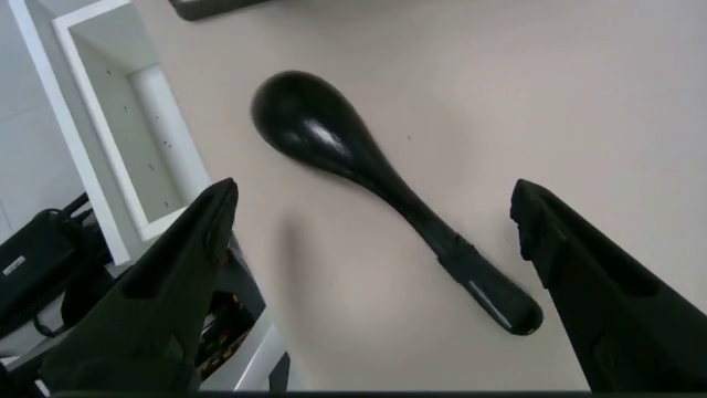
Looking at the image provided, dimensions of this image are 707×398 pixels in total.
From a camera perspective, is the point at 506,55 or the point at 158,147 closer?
the point at 506,55

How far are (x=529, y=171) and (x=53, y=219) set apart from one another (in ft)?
2.650

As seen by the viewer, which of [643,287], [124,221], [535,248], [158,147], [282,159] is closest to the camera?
[643,287]

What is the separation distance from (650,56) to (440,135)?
12.1 centimetres

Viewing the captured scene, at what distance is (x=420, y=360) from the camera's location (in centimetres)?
16.1

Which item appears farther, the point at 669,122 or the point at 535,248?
the point at 669,122

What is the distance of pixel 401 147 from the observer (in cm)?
17.1

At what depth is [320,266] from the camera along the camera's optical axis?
0.164 meters

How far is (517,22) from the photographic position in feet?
0.593

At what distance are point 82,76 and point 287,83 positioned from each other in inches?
18.25

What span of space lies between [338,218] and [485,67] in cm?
10.5

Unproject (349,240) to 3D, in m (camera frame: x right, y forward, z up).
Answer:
(0.000, 0.165, -0.018)

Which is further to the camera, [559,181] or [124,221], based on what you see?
[124,221]

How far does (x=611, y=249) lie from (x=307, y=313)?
0.119m

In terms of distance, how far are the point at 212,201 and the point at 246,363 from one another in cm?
67.4

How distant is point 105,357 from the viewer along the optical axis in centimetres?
6.2

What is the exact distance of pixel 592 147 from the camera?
17.5 cm

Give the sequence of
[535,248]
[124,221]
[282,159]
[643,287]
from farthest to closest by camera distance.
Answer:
[124,221], [282,159], [535,248], [643,287]

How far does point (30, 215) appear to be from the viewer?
3.157 feet

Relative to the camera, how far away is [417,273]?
0.165 metres

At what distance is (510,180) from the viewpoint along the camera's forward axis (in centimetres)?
17.1

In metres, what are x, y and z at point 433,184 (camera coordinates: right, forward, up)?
(0.040, 0.169, 0.008)

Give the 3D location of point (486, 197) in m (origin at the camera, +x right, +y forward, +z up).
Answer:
(0.065, 0.170, 0.002)
